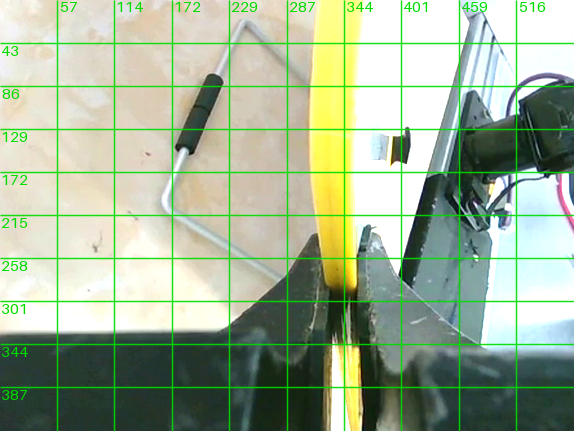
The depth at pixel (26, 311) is 20 cm.
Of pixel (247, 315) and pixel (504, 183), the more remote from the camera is pixel (504, 183).
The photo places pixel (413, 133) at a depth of 49 cm.
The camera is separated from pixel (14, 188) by 21 cm.
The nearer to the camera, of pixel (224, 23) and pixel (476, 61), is pixel (224, 23).
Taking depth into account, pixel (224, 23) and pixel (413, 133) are 24 cm apart.
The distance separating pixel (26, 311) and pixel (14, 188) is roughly 5 cm.
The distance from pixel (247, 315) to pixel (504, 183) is 59 cm.
